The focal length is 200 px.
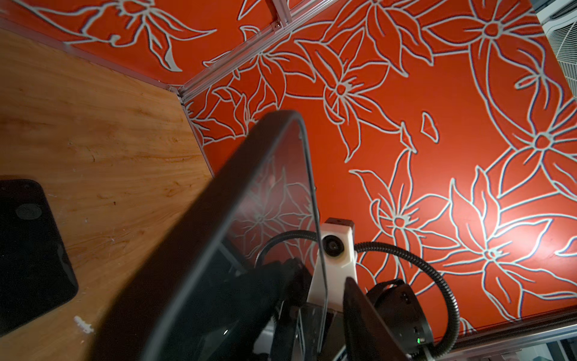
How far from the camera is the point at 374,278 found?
636 millimetres

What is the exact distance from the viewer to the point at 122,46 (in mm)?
448

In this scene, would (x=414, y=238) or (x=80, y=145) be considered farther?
(x=414, y=238)

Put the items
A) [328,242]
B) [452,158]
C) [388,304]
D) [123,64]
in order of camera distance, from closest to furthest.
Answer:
[328,242]
[388,304]
[123,64]
[452,158]

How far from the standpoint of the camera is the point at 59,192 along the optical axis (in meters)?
0.28

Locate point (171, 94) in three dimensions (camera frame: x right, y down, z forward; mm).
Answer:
(-359, -218, 593)

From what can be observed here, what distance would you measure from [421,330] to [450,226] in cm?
47.6

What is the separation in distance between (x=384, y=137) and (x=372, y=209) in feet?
0.67

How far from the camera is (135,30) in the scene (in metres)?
0.43

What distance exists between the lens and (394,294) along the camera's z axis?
25.0 cm

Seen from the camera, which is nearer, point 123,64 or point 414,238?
point 123,64

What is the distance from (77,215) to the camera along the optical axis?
28.9cm

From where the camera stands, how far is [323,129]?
62.1 cm

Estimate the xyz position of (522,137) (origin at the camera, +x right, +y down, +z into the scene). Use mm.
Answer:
(590, -87, 519)

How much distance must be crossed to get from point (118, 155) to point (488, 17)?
35.48 inches

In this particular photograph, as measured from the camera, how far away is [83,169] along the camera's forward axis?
0.32 metres

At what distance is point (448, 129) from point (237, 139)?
2.049ft

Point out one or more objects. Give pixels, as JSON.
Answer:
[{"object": "phone", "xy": [271, 187]}]
